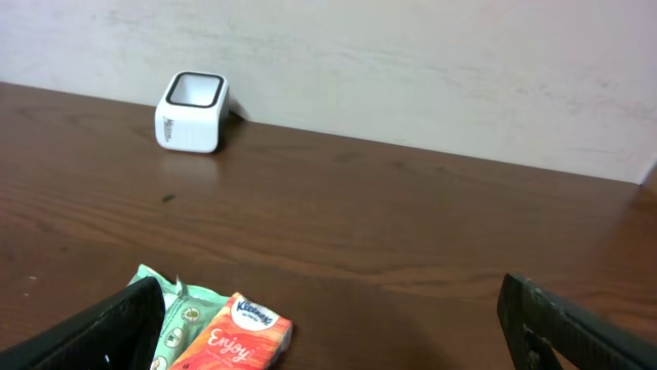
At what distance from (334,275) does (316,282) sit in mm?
19

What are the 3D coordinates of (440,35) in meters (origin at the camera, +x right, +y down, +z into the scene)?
(0.175, -0.225, 0.503)

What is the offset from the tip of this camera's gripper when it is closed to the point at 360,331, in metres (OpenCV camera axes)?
(0.029, 0.086, 0.176)

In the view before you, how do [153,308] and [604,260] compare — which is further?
[604,260]

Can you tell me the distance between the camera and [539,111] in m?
0.542

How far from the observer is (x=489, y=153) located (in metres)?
0.587

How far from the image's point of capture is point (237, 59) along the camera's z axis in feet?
1.823

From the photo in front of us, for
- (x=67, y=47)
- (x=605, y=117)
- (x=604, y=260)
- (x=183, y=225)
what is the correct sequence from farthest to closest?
(x=67, y=47) → (x=605, y=117) → (x=604, y=260) → (x=183, y=225)

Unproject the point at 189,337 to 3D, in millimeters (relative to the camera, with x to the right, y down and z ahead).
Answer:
(-89, 101, 217)

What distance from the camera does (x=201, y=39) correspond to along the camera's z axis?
54.6 cm

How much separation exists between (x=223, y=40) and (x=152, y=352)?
546 millimetres

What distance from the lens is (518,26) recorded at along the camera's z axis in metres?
0.485

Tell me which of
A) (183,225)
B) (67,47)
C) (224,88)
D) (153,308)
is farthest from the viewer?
(67,47)

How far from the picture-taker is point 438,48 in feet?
1.681

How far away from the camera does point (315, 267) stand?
1.066 feet

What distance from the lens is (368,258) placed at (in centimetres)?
34.5

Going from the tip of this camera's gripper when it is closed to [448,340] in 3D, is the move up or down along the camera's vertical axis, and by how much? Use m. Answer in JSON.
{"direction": "down", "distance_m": 0.095}

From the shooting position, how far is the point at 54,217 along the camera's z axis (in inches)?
13.30

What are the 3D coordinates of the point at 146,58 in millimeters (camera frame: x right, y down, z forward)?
(-310, -217, 572)

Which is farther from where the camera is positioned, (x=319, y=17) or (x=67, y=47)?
(x=67, y=47)

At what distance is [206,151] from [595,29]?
59.0 cm

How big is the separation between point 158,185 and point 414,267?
1.033 ft

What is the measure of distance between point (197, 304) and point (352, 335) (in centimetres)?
12.3

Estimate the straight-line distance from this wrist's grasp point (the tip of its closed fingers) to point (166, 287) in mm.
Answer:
210

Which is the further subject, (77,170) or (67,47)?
(67,47)

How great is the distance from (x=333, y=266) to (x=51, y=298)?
0.768 ft

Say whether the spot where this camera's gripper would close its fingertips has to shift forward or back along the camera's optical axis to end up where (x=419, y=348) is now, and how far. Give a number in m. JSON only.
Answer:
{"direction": "forward", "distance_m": 0.170}
